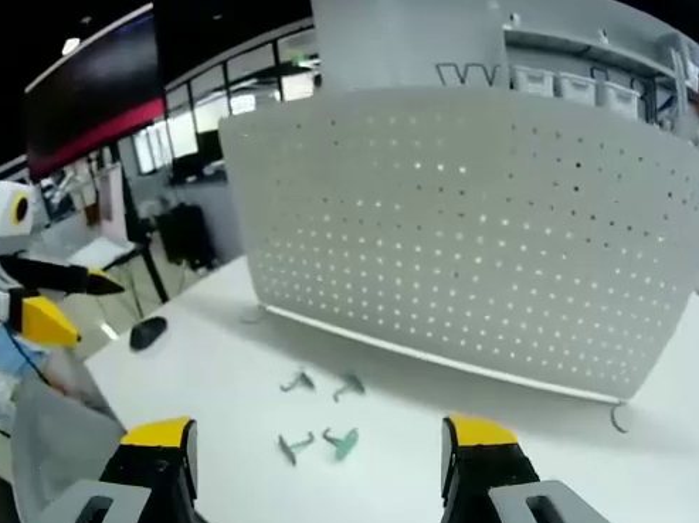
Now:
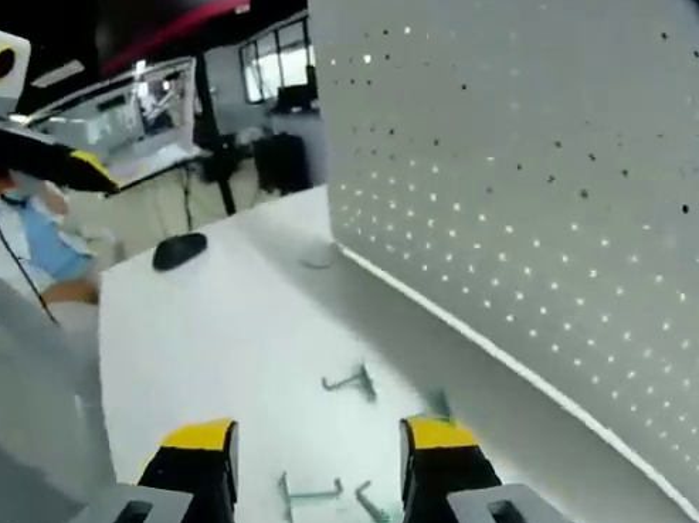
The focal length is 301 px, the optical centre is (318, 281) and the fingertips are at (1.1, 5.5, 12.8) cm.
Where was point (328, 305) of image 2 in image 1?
[267, 344]
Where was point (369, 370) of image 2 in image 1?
[307, 374]
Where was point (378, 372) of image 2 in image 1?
[313, 373]
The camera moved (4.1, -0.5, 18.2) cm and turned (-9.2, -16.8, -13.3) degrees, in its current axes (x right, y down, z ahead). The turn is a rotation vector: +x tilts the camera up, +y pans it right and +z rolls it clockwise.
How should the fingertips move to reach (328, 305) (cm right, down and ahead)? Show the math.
In image 1: (267, 344)
Lens distortion: small
With the camera's turn undone = (267, 344) rotated by (9.2, 16.8, 13.3) degrees = (348, 292)
Parallax in x = 348 − 328 = 20 px
Pixels from centre = 348 − 318 = 30 px
Depth = (focal length × move right − pixels from centre × move ahead) ÷ parallax = (301 × 4.1 − 30 × 18.2) ÷ 20 = (1234.1 − 546) ÷ 20 = 688.1 ÷ 20 = 34.4 cm
Right of the camera = (x − centre x) × depth ÷ focal length = (328 − 318) × 34.4 ÷ 301 = 1.1 cm
Down from the camera = (y − centre y) × depth ÷ focal length = (305 − 281) × 34.4 ÷ 301 = 2.7 cm
Offset = (right, down, depth) − fingertips = (1.1, 2.7, 34.4) − (1.1, 5.5, 12.8) = (0.0, -2.8, 21.6) cm
Between the fingers? no
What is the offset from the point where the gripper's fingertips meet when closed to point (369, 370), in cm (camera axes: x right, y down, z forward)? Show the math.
In image 1: (307, 374)
Lens distortion: small
With the camera's turn undone = (307, 374) rotated by (9.2, 16.8, 13.3) degrees = (379, 330)
Parallax in y = 330 − 370 = -40 px
Pixels from centre = 330 − 281 = 49 px
Depth = (focal length × move down − pixels from centre × move ahead) ÷ parallax = (301 × (-0.5) − 49 × 18.2) ÷ (-40) = (-150.5 − 891.8) ÷ (-40) = -1042.3 ÷ (-40) = 26.1 cm
Right of the camera ≈ 4.6 cm
Down from the camera ≈ 8.0 cm
Offset = (right, down, depth) − fingertips = (4.6, 8.0, 26.1) − (1.1, 5.5, 12.8) = (3.5, 2.5, 13.3) cm
Between the fingers? no
